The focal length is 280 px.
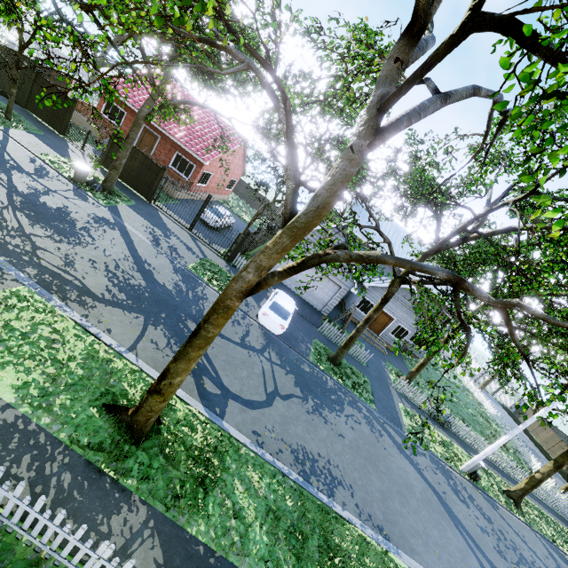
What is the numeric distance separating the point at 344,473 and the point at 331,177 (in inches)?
412

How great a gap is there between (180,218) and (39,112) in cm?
1100

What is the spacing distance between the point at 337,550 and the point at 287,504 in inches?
69.7

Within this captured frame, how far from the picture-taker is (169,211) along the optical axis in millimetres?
19031

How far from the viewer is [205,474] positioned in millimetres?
7191

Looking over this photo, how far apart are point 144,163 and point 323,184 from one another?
1772 centimetres

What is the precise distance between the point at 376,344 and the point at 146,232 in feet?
64.2

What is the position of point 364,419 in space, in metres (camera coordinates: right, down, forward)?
(4.02, 6.78, 14.23)

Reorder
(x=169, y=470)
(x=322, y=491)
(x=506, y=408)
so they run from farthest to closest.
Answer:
(x=506, y=408) → (x=322, y=491) → (x=169, y=470)

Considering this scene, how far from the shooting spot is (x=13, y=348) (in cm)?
675

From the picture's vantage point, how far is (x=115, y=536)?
5246 mm

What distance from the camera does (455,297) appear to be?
5.40 meters

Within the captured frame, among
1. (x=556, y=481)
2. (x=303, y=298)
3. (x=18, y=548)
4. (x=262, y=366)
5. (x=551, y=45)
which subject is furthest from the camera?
(x=556, y=481)

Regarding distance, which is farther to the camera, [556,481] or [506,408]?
[506,408]

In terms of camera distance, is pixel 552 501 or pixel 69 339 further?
pixel 552 501

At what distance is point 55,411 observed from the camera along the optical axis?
20.5 ft

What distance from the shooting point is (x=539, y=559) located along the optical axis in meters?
13.9

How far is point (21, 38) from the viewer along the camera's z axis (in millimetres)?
14414

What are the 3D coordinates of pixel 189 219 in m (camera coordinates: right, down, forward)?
(-6.97, -4.74, 20.94)

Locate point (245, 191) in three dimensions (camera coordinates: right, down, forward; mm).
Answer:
(-5497, -13205, 40438)

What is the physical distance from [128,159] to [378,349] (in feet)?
77.0

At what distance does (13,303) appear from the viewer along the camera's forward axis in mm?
7629

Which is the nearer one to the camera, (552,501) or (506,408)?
(552,501)
